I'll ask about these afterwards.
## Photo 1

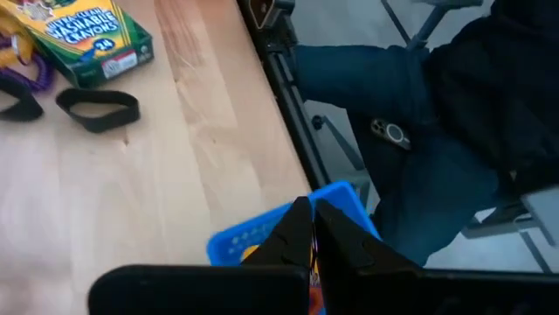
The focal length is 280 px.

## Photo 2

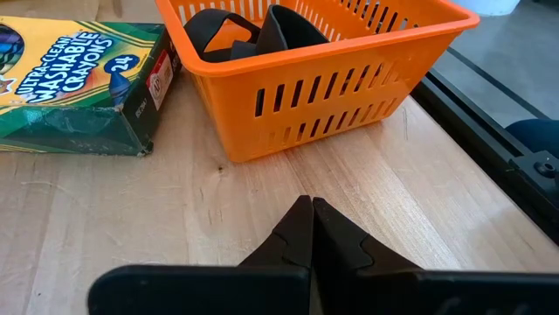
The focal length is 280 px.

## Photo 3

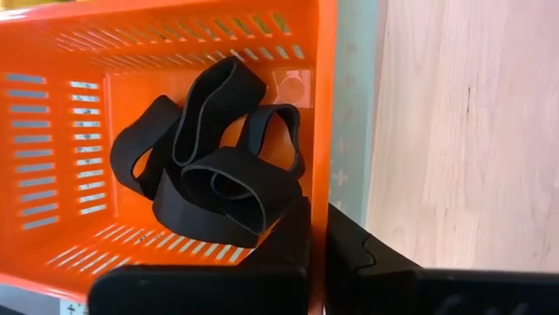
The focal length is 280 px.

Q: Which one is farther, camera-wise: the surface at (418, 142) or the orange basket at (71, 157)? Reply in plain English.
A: The surface at (418, 142) is farther.
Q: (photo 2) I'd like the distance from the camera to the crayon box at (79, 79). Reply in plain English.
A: It's about 146 mm away.
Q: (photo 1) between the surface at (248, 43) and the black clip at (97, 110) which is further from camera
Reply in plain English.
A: The surface at (248, 43) is the farther one.
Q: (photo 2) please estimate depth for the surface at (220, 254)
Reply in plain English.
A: It's 138 mm away.
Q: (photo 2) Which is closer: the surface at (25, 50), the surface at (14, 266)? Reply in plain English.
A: That's the surface at (14, 266).
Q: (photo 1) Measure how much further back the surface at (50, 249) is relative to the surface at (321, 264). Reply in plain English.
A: 96 mm.
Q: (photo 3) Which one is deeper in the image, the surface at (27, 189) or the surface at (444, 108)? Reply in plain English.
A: The surface at (444, 108) is farther.
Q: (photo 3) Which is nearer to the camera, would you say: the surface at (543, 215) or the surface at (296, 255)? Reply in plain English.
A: The surface at (296, 255) sits closer.
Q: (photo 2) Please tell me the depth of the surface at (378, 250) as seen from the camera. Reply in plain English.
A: Estimated at 66 mm.
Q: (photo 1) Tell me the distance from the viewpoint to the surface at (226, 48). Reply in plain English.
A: Roughly 308 mm.
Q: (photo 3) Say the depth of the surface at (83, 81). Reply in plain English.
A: 210 mm, roughly.
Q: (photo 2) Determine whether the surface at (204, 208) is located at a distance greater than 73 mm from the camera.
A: yes
